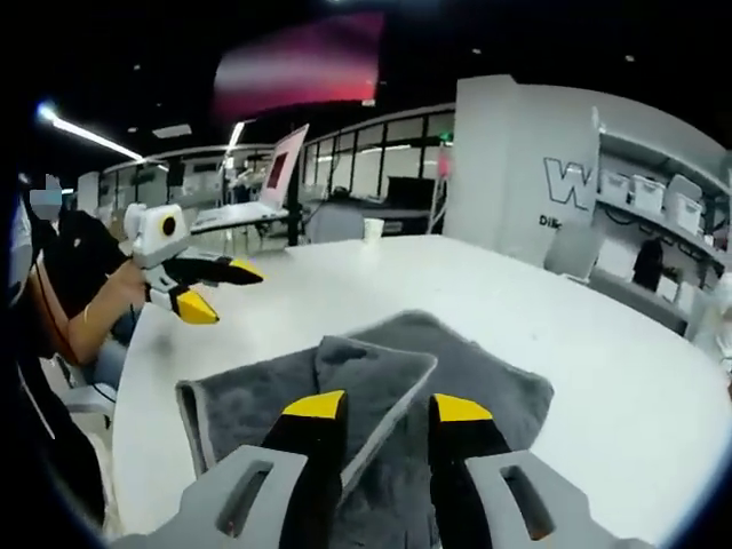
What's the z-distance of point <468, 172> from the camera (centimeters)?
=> 237.6 centimeters
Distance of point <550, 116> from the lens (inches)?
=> 62.9 inches
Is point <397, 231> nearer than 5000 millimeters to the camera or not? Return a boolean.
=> true
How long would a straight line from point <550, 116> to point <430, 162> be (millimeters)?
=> 2104 millimeters
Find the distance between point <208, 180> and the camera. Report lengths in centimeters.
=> 457.5 centimeters
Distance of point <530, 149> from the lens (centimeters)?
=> 191.9 centimeters
